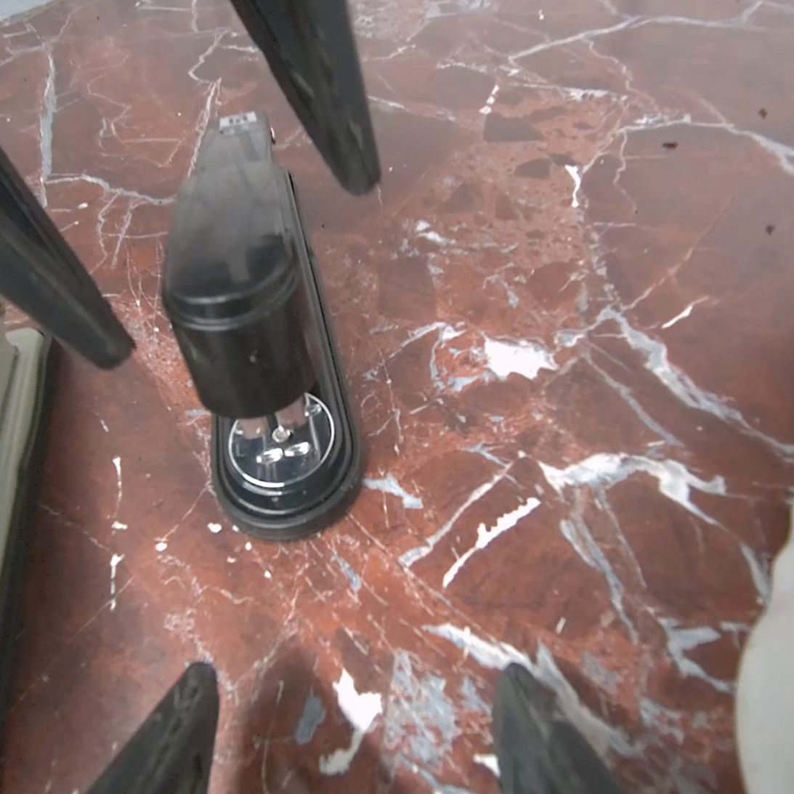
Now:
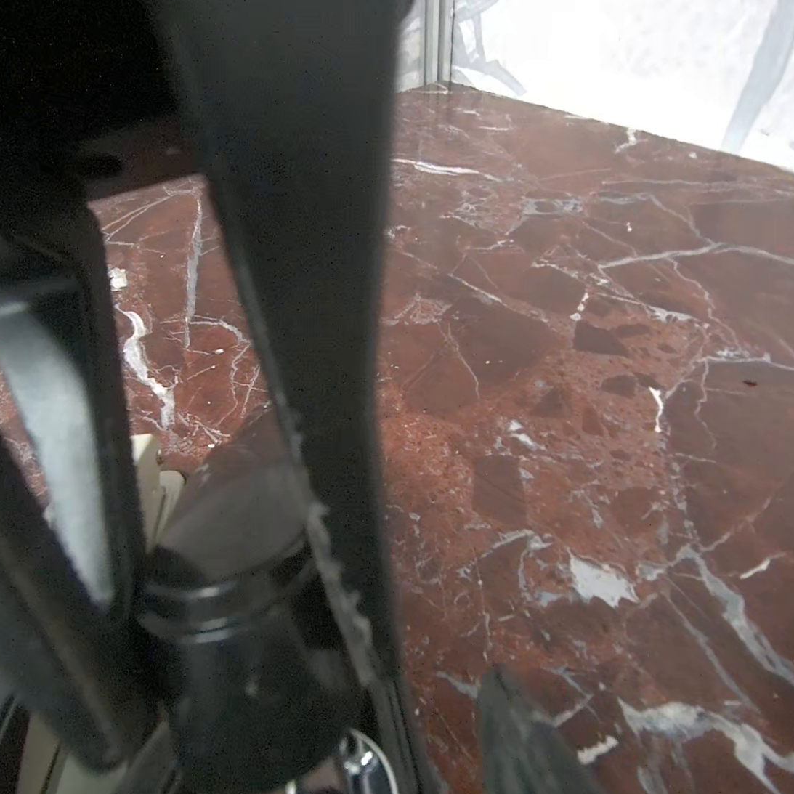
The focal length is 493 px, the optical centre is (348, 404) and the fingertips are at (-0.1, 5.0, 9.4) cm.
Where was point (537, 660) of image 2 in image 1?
[453, 443]
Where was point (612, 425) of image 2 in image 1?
[527, 208]
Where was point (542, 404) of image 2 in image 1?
[451, 200]
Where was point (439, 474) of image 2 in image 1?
[341, 285]
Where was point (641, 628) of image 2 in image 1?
[561, 392]
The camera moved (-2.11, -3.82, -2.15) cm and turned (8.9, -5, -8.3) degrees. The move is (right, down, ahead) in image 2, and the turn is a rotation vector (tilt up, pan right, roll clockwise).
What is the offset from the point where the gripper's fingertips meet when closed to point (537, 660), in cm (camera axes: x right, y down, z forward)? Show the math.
Same point in image 1: (453, 443)
Lens distortion: small, but non-square pixels can throw off triangulation
Estimated depth ≈ 15.2 cm
Right of the camera ≈ 5.9 cm
Down from the camera ≈ 7.4 cm
Offset = (right, down, depth) - fingertips = (5.9, 7.4, 15.2) - (-0.1, 5.0, 9.4) = (6.0, 2.4, 5.8) cm
Between the fingers? no
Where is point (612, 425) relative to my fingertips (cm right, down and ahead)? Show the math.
Same point in image 1: (527, 208)
Lens distortion: small, but non-square pixels can throw off triangulation
Estimated depth ≈ 21.4 cm
Right of the camera = (x - centre x) × depth / focal length = (612 - 348) × 21.4 / 493 = 11.5 cm
Down from the camera = (y - centre y) × depth / focal length = (425 - 404) × 21.4 / 493 = 0.9 cm
Offset = (right, down, depth) - fingertips = (11.5, 0.9, 21.4) - (-0.1, 5.0, 9.4) = (11.6, -4.1, 12.0) cm
Between the fingers? no
